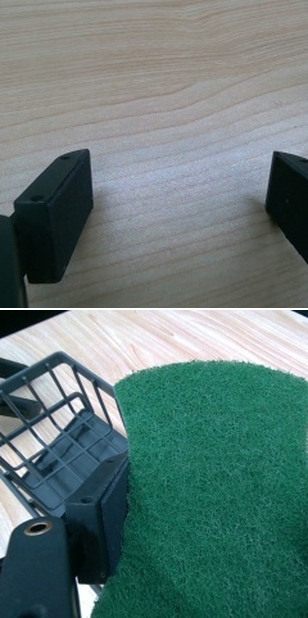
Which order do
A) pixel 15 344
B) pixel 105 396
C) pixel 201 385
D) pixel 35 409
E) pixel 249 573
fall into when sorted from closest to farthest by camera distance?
pixel 249 573 → pixel 201 385 → pixel 35 409 → pixel 105 396 → pixel 15 344

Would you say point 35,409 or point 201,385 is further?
point 35,409

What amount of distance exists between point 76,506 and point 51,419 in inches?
8.23

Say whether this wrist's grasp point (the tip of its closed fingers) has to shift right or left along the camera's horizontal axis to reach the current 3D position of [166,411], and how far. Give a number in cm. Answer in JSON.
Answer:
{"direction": "left", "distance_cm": 2.1}

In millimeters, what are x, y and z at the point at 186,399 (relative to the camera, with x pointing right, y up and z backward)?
(11, 22, -95)

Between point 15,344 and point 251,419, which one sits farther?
point 15,344

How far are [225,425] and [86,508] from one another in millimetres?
50

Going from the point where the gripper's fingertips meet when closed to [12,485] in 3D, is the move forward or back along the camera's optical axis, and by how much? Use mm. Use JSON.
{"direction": "forward", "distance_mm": 57}

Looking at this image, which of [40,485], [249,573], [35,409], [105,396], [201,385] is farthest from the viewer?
[105,396]

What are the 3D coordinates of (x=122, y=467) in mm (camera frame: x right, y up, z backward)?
(-9, -1, -90)

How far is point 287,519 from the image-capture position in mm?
77

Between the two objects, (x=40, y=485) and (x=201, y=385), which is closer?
(x=201, y=385)

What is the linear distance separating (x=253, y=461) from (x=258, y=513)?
1.6 cm

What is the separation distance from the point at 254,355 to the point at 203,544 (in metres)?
0.350

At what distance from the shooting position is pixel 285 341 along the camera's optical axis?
36.8cm

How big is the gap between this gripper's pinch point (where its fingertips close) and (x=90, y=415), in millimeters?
192

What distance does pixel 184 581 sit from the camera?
2.95 inches

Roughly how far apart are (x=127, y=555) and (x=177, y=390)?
5.7 centimetres

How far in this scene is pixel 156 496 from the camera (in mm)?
85

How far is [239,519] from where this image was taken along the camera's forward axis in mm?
79

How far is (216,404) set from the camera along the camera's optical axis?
9.3 centimetres

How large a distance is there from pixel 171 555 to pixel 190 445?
0.034 meters

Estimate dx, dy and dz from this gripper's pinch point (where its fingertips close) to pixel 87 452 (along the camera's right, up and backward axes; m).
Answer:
(-0.081, 0.018, -0.139)

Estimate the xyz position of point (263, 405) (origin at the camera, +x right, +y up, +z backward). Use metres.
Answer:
(0.037, 0.020, -0.091)

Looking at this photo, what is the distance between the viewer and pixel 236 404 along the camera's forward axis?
0.092 metres

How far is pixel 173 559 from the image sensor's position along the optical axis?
7.7cm

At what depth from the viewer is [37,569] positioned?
0.057 m
